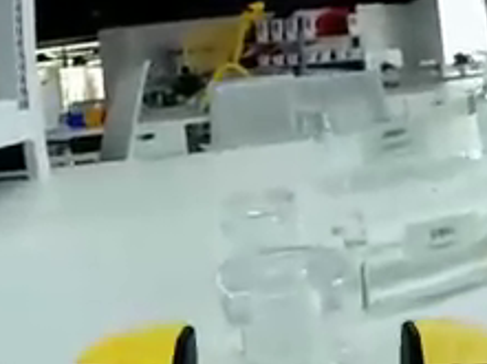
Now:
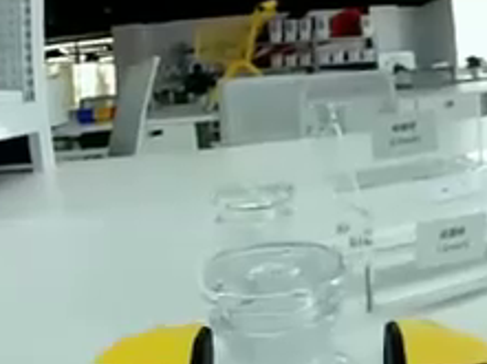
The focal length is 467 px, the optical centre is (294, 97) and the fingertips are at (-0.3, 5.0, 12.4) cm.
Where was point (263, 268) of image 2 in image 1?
[277, 270]
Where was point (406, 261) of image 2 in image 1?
[398, 259]
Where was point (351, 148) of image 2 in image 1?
[343, 153]
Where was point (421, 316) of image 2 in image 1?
[423, 312]
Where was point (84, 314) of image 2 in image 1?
[83, 315]
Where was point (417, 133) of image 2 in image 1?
[407, 138]
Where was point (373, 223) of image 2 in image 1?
[367, 225]
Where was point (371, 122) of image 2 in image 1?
[361, 126]
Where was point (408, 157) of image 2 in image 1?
[398, 160]
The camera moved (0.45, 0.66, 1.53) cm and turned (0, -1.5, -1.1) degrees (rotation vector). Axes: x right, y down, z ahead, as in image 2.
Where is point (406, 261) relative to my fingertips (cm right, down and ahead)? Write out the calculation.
Match in image 1: (398, 259)
Lens distortion: too large to triangulate
Depth ≈ 25.2 cm
Right of the camera ≈ 6.5 cm
Down from the camera ≈ 9.4 cm
Offset = (right, down, depth) - fingertips = (6.5, 9.4, 25.2) - (-0.3, 5.0, 12.4) = (6.8, 4.4, 12.8) cm
Between the fingers? no
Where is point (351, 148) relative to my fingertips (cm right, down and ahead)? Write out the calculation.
Match in image 1: (343, 153)
Lens distortion: small
Without the rotation = (343, 153) rotated by (0, 1.5, 1.1) degrees = (354, 154)
Disparity in y = 154 - 148 = 6 px, too small to triangulate
Depth ≈ 30.8 cm
Right of the camera = (x - centre x) · depth / focal length = (351 - 294) · 30.8 / 467 = 3.8 cm
Down from the camera = (y - centre y) · depth / focal length = (148 - 97) · 30.8 / 467 = 3.4 cm
Offset = (right, down, depth) - fingertips = (3.8, 3.4, 30.8) - (-0.3, 5.0, 12.4) = (4.1, -1.6, 18.4) cm
Between the fingers? no
